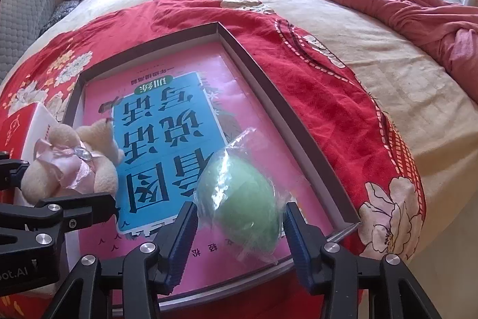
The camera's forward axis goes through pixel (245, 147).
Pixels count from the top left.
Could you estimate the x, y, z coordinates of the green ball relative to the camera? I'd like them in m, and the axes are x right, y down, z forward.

(-0.003, 0.023, 0.111)

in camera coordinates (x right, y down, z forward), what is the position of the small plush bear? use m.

(-0.105, 0.005, 0.102)

